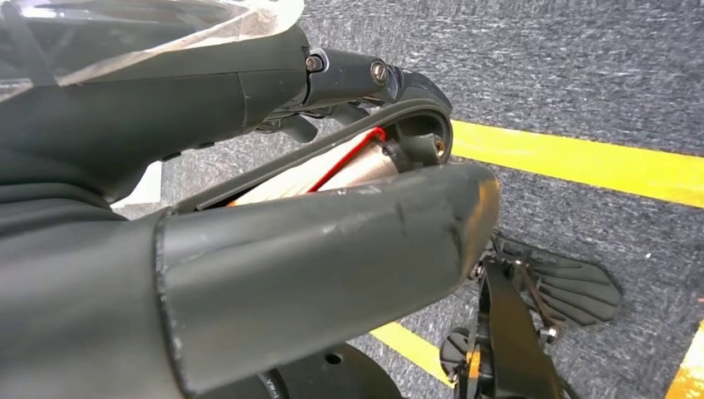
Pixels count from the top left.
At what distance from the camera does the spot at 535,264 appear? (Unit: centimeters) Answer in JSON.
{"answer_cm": 59.1}
